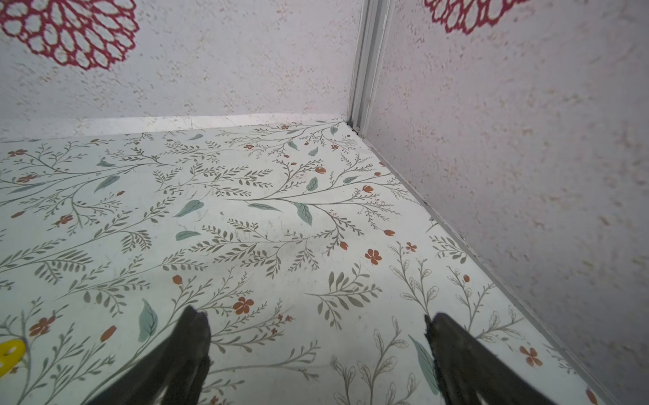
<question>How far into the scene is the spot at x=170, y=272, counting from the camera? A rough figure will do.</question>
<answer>The depth is 0.20 m.</answer>
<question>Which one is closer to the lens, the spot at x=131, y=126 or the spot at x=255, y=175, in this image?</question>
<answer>The spot at x=255, y=175 is nearer.</answer>
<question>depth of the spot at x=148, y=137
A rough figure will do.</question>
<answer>The camera is 0.36 m from the spot at x=148, y=137.</answer>
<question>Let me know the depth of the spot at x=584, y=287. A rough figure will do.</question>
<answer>Close to 0.21 m.</answer>
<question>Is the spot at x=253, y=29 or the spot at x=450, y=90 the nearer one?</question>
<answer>The spot at x=450, y=90 is closer to the camera.</answer>
